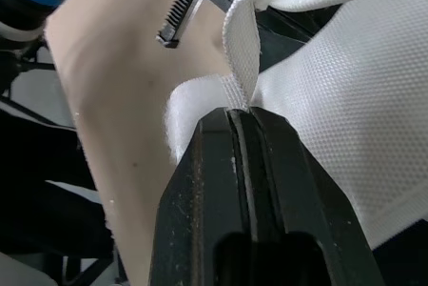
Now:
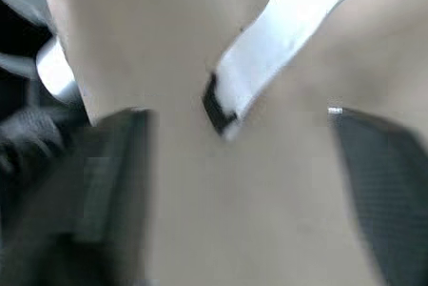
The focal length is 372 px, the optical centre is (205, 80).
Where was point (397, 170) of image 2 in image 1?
on the gripper
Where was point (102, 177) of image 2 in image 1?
on the gripper
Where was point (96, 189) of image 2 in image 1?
on the gripper
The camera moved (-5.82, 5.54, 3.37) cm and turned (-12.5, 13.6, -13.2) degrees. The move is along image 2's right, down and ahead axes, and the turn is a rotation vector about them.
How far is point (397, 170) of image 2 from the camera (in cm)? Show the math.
Same point in image 1: it moves with the camera, so can't triangulate
Estimated depth ≈ 6.9 cm
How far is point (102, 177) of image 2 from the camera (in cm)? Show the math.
Same point in image 1: it moves with the camera, so can't triangulate
Estimated depth ≈ 6.4 cm
